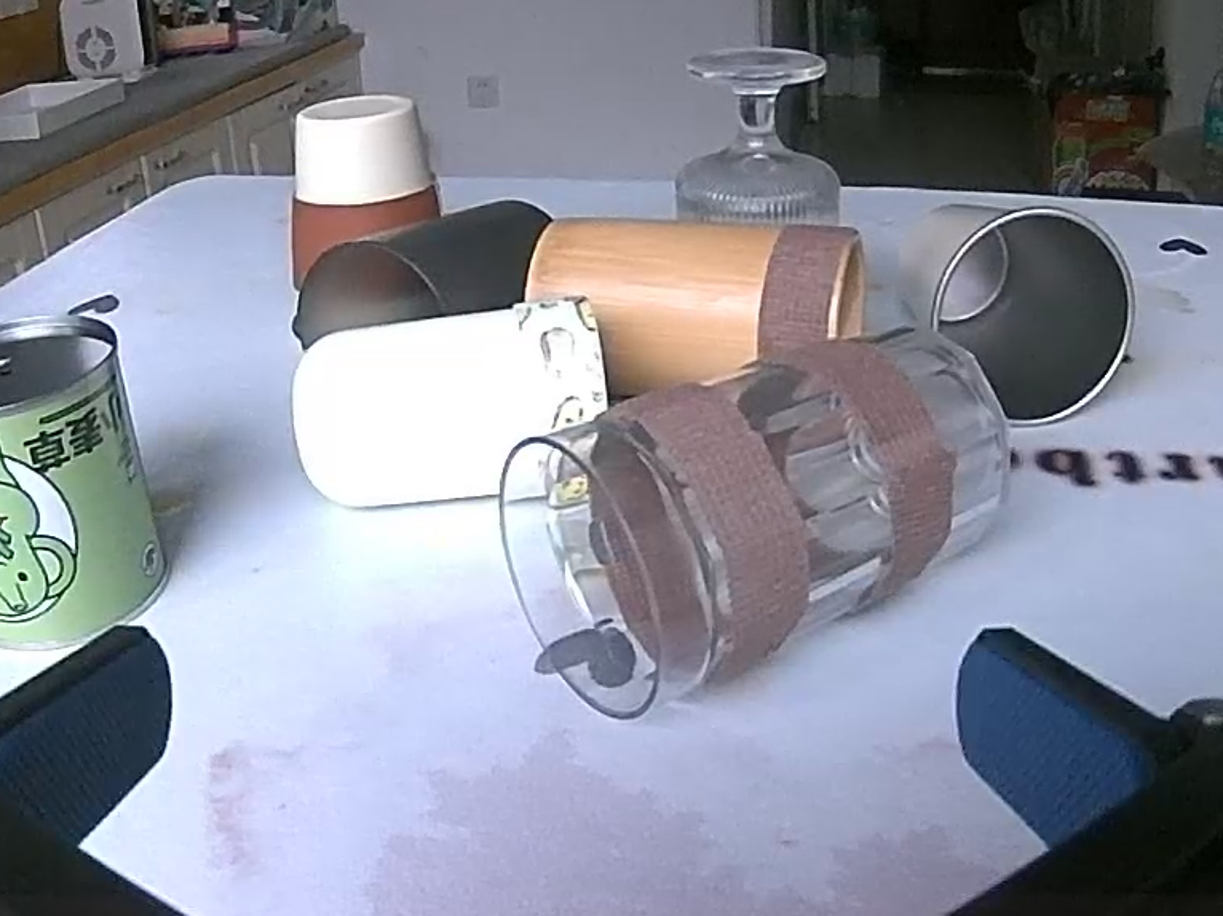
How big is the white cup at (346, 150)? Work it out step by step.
Actual span ≈ 5.8 cm
Edge pixels: (294, 150), (425, 150)
Span in pixels = 425 − 294 = 131 px
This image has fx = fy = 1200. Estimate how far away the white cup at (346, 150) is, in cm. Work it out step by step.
Distance = focal length × actual span ÷ span in pixels = 1200 × 5.8 ÷ 131 = 53.1 cm
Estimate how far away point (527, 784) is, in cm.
28.3
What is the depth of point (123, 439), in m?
0.35
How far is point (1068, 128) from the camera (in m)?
2.79
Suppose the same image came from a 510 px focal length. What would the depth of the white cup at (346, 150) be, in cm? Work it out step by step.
Distance = focal length × actual span ÷ span in pixels = 510 × 5.8 ÷ 131 = 22.6 cm
